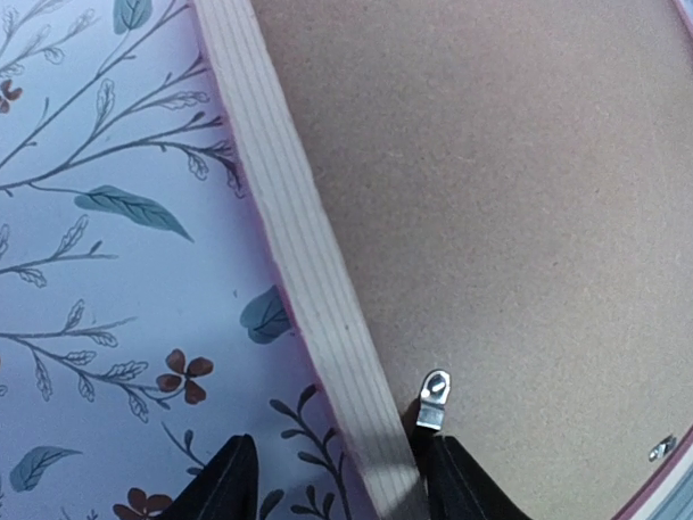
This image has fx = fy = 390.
Operator: Does the point at [39, 125] fall at a range of less than 4.3 cm from the camera? Reply YES or NO.
Robot: NO
Operator: Where along the depth axis is the point at [188, 124], counting from the camera?
Robot: 10 cm
Operator: Where along the depth axis is the point at [615, 300], counting from the camera?
Robot: 12 cm
